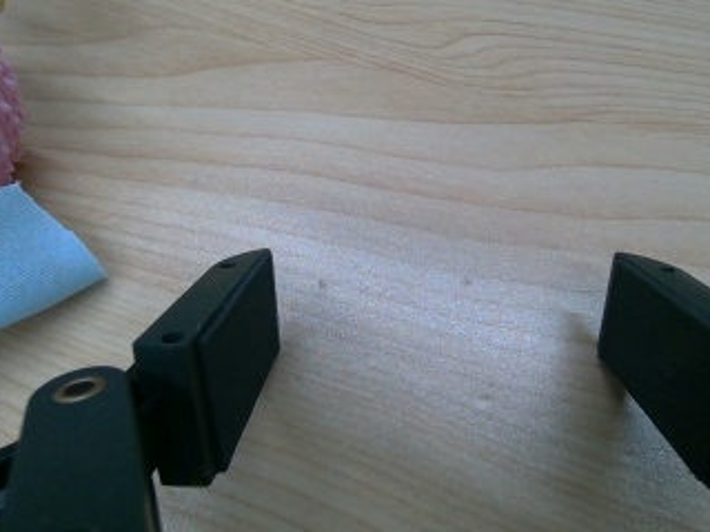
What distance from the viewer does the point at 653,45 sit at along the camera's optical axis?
5.53 inches

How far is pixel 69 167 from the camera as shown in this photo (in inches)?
5.23

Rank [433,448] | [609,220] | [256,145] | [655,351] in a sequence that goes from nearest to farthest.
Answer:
[655,351]
[433,448]
[609,220]
[256,145]

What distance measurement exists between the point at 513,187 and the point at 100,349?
0.333 ft

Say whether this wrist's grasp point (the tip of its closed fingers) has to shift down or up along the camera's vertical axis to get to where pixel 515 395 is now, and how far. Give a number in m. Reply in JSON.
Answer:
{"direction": "down", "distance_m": 0.020}

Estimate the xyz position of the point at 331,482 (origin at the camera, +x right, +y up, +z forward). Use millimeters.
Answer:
(-4, -40, 90)

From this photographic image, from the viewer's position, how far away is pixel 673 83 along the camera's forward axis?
0.132 m

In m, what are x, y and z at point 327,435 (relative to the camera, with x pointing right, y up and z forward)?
(-0.005, -0.033, 0.094)

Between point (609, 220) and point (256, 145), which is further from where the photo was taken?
point (256, 145)

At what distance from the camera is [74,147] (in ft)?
0.447

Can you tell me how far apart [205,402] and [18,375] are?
0.209 ft

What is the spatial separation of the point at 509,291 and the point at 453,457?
3.8 centimetres

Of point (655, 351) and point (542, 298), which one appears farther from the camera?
point (542, 298)

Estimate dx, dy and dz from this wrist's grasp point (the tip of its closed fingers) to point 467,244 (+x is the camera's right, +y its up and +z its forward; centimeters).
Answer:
(0.7, 1.1, 0.1)

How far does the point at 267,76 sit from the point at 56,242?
73 mm

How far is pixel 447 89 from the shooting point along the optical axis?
0.449ft

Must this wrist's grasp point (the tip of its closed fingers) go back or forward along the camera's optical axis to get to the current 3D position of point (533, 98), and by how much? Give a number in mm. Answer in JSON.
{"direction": "forward", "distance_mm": 22}

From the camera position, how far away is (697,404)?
62 millimetres

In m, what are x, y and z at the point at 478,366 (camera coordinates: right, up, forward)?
(0.026, -0.021, 0.098)

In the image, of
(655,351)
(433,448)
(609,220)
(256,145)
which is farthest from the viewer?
(256,145)

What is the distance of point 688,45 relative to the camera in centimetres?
13.9

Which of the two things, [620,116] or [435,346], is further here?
[620,116]

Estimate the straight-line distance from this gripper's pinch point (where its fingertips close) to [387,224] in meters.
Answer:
0.021

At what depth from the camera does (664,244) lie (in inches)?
4.23

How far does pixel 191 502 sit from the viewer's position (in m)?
0.090

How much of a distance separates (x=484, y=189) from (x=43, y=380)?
106mm

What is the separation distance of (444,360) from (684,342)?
45 mm
